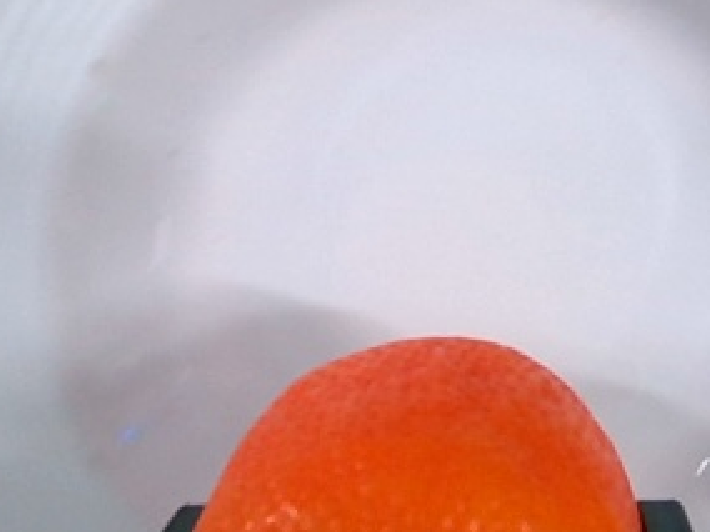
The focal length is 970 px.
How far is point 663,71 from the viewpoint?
0.18m

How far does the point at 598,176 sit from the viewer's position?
0.19 m

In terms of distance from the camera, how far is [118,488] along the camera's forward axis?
204 mm

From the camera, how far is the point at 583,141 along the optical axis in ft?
0.63

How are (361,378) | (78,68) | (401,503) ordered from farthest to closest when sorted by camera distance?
(78,68) > (361,378) > (401,503)

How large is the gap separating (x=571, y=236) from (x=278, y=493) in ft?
0.31

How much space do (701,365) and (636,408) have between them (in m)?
0.02

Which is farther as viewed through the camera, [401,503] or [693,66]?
[693,66]

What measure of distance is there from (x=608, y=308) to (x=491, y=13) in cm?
6.6

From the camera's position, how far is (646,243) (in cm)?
19.4

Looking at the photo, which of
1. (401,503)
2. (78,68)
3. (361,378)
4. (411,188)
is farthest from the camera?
(411,188)

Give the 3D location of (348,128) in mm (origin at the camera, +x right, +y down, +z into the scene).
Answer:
(-1, -27, 194)

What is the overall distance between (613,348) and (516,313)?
2.2 centimetres

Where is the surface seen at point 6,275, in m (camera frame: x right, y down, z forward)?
(-0.063, 0.002, 0.188)

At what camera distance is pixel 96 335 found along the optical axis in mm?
197

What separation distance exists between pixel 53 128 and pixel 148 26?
2.5 centimetres

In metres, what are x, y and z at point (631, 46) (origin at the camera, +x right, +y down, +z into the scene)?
(0.054, -0.043, 0.182)

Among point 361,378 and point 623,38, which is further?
point 623,38

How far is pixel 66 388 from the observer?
0.20 metres

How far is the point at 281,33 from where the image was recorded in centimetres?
18.5

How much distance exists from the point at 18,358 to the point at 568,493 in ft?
0.37

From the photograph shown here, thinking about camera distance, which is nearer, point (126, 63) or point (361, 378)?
point (361, 378)

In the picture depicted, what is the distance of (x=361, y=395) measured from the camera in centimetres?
13.8
